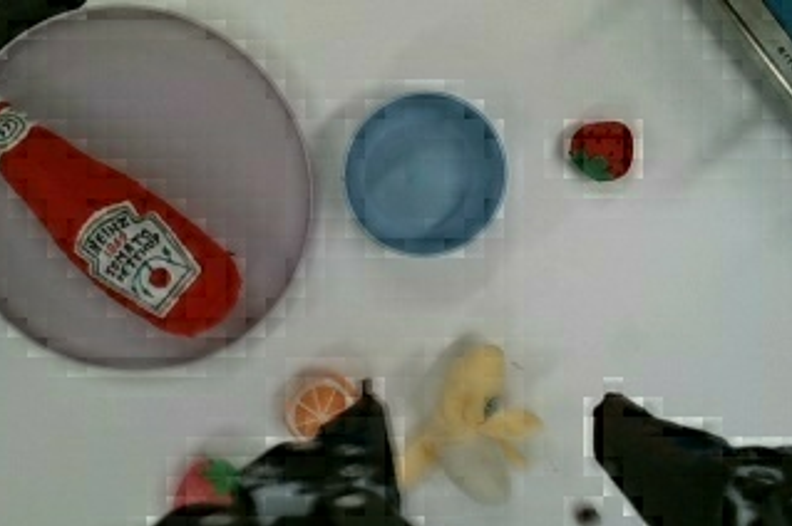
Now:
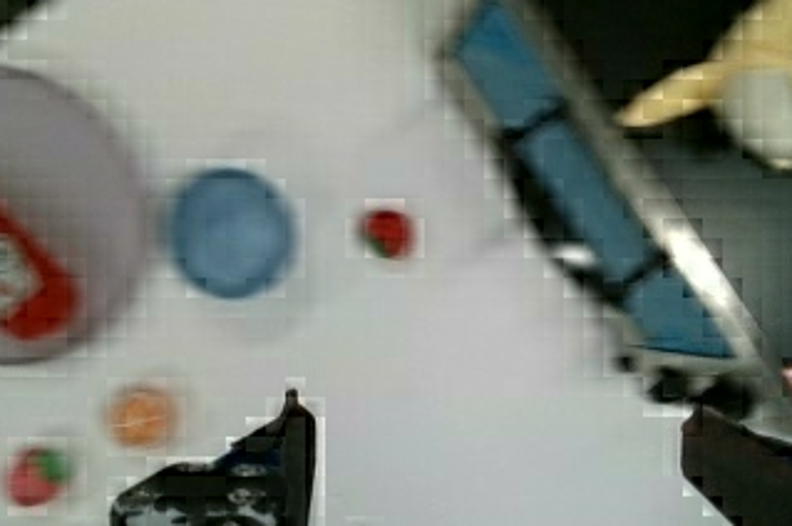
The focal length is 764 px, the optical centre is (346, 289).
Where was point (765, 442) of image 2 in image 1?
on the gripper
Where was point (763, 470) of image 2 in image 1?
on the gripper
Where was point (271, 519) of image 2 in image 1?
on the gripper
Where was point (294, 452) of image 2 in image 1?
on the gripper
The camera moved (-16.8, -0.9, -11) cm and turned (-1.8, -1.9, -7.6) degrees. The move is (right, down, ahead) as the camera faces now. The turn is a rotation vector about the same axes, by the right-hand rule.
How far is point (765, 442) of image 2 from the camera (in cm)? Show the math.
Match in image 1: it moves with the camera, so can't triangulate
Estimated depth ≈ 14.2 cm
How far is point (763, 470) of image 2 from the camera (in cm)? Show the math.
Match in image 1: it moves with the camera, so can't triangulate
Estimated depth ≈ 13.9 cm
